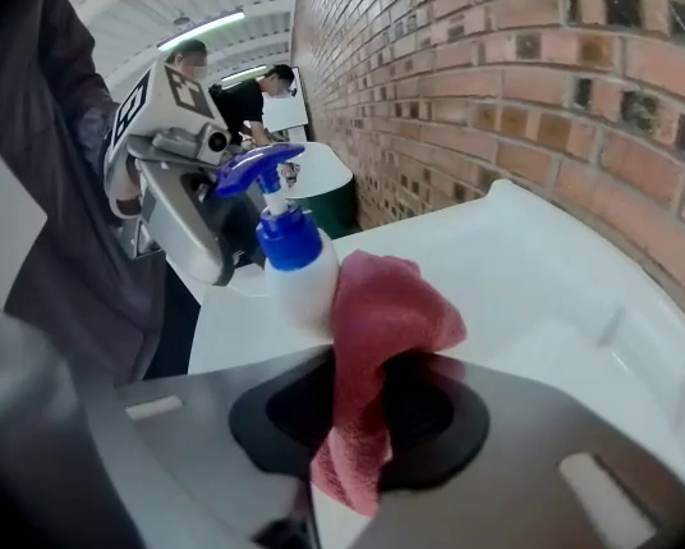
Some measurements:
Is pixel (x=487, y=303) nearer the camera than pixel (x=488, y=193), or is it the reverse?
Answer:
Pixel (x=487, y=303)
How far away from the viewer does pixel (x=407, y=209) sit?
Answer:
0.683 m
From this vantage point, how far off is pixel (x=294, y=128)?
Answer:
2.567 m
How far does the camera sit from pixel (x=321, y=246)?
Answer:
0.109 m
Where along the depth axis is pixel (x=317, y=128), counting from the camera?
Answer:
2.046 m
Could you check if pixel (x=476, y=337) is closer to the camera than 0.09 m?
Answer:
No
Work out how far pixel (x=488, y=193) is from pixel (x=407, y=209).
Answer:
0.431 m
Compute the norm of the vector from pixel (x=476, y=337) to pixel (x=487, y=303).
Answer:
0.043 m
